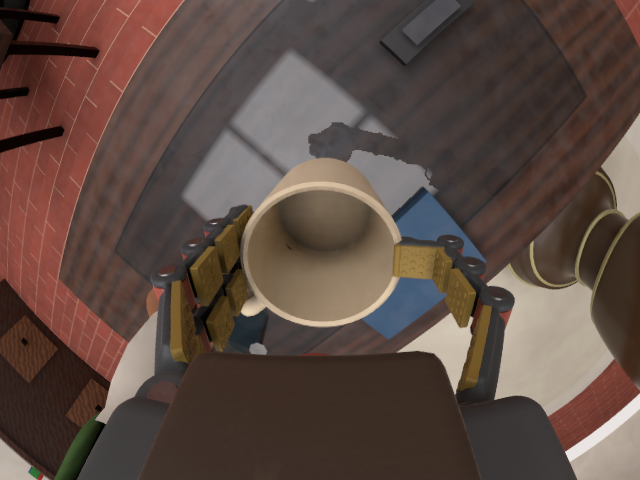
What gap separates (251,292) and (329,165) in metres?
0.104

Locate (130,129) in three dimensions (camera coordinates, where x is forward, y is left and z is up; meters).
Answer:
(0.414, 0.326, 0.190)

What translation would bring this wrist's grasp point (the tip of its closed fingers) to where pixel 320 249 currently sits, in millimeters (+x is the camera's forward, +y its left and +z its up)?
(80, 6, -5)

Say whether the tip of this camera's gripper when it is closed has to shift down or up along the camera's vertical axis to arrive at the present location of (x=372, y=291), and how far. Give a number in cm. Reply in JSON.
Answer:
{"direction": "down", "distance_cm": 2.7}

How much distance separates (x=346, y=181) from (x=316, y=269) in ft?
0.309

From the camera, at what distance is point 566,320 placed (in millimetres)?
1124

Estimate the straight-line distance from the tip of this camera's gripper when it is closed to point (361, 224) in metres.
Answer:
0.076

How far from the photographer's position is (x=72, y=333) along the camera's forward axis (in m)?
1.409

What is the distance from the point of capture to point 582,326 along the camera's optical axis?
1.141 metres

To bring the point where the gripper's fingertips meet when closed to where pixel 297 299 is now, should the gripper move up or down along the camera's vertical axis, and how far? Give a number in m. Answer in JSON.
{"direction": "down", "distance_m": 0.034}

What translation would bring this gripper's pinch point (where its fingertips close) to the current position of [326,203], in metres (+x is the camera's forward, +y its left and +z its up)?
(0.063, 0.001, 0.032)

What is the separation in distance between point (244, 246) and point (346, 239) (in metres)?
0.113

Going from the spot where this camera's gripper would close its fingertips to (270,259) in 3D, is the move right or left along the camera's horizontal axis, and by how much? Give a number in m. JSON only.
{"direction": "left", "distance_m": 0.039}

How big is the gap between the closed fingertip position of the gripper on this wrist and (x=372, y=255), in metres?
0.044

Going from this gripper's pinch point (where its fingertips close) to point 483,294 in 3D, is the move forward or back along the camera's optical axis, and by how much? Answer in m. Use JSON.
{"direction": "back", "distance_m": 0.069}

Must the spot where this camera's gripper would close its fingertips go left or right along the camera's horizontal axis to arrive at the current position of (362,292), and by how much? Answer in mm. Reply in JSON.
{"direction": "right", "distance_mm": 20}

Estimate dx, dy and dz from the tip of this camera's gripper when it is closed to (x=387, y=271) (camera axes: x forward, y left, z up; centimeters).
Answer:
(-0.4, -3.2, -1.5)

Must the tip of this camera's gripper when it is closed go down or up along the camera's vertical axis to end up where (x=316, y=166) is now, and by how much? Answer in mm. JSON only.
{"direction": "up", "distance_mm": 49}

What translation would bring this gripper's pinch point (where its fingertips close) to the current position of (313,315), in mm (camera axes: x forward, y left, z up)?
(5, 10, -42)

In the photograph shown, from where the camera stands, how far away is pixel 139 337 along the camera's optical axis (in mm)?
430
